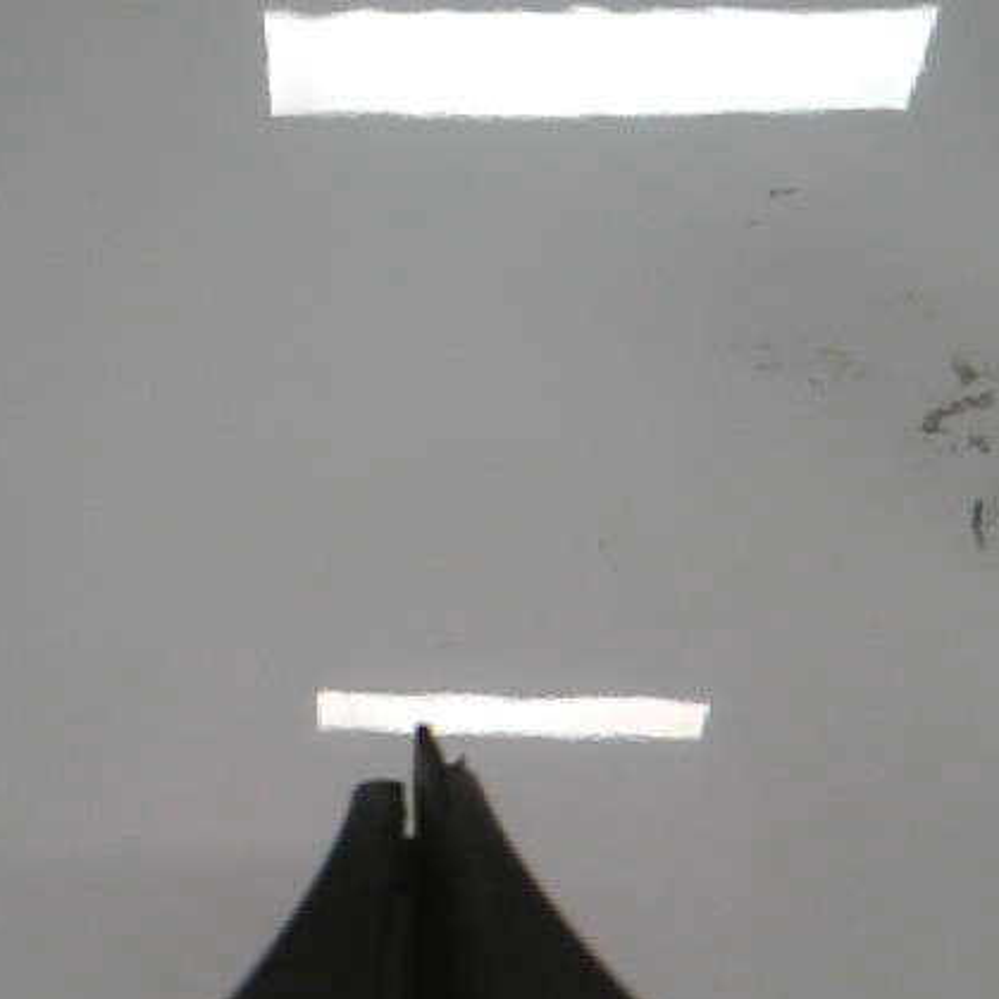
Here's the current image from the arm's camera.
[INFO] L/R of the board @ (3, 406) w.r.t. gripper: left
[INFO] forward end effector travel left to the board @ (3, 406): 251 millimetres
